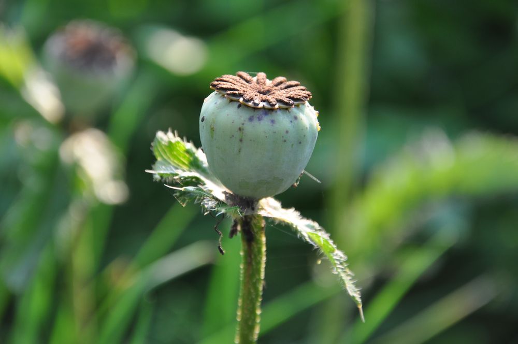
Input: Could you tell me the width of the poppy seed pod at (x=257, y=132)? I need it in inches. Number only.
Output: 1.5
